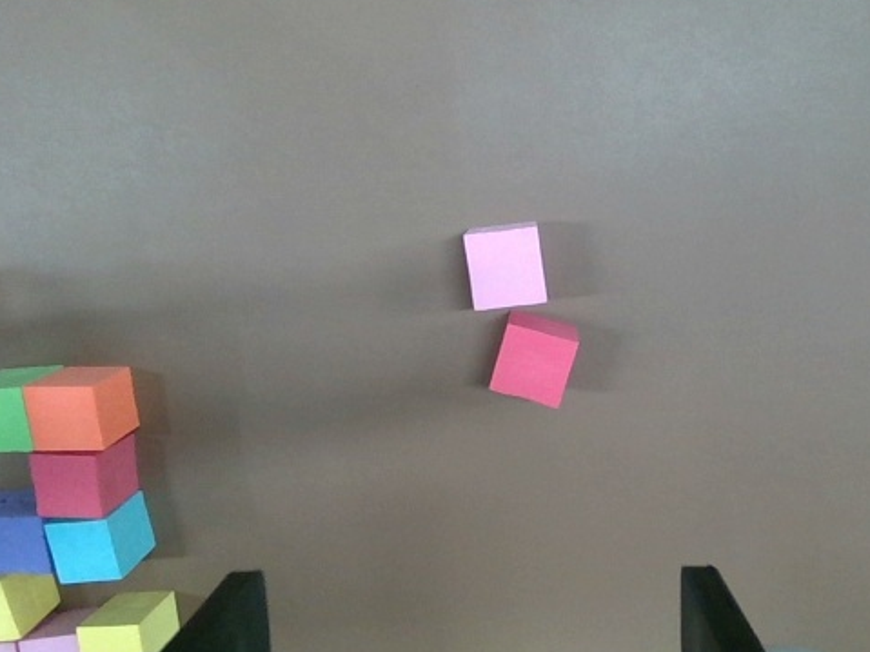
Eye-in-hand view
Should the end effector go left or right so it's aligned with the pink block near 540,347?
Answer:
right
